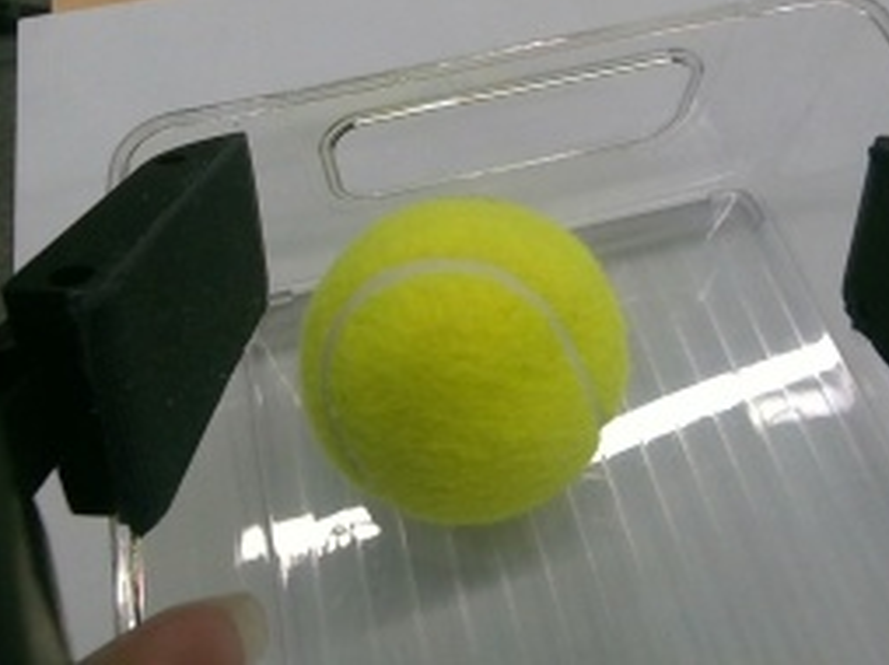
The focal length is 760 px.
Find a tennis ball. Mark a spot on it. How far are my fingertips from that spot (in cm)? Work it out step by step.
Where the fingertips would meet: at (540, 212), depth ≈ 10.8 cm
Tennis ball: at (463, 330), depth ≈ 12.7 cm
Forward = object depth - fingertip depth = 12.7 - 10.8 = 1.9 cm
Right of the fingertips ≈ -1.2 cm
Down from the fingertips ≈ 1.9 cm
Straight-line distance = sqrt(forward^2 + right^2 + down^2) = sqrt(1.9^2 + (-1.2)^2 + 1.9^2) = 2.9 cm
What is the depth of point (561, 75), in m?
0.16
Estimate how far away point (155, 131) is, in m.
0.14
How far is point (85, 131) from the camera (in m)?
0.23
